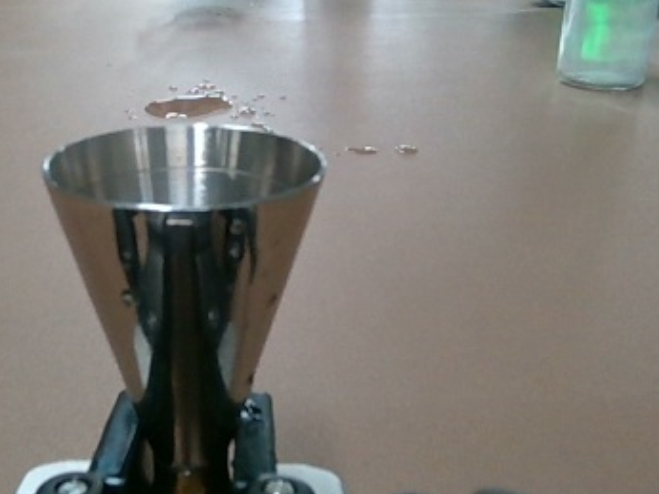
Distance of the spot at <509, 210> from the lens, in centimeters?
Somewhere near 41.0 cm.
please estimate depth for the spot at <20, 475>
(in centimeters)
Close to 21.7 cm.
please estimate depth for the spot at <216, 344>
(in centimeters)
Somewhere near 11.8 cm.
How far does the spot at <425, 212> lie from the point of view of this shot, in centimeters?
40.8 cm or so.
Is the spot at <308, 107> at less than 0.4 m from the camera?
No
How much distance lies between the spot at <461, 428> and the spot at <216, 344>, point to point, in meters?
Best guess: 0.150 m.
